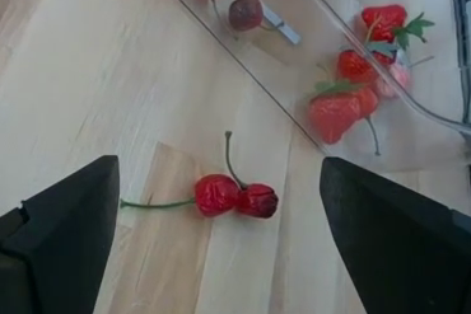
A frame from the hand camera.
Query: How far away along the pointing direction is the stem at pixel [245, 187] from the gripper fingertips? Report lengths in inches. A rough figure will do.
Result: 4
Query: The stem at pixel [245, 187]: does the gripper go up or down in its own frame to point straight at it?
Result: down
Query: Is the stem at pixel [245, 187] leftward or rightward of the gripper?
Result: right
